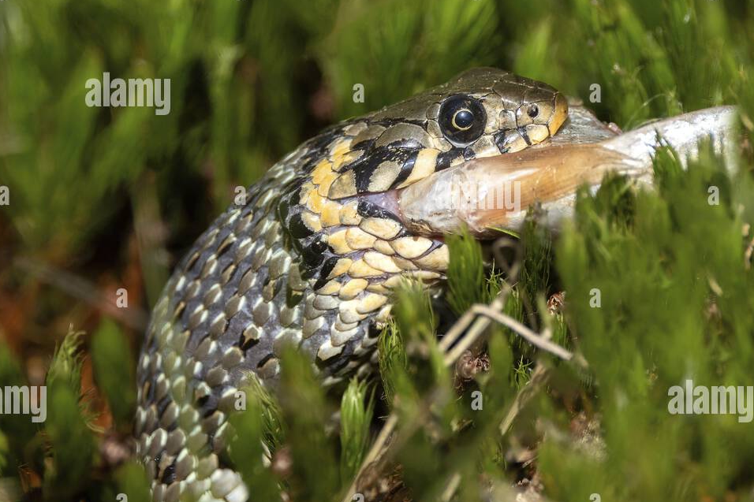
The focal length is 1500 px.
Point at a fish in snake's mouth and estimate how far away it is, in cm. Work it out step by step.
Location: (549, 172)
Endpoints: (401, 218), (730, 117)
Span in pixels = sqrt((730 - 401)**2 + (218 - 117)**2) = 344 px
Actual span ~ 4.3 cm
Distance = focal length * actual span / span in pixels = 1500 * 4.3 / 344 = 18.8 cm
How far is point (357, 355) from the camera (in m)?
0.196
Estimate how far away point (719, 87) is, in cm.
20.6
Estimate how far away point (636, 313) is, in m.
0.168
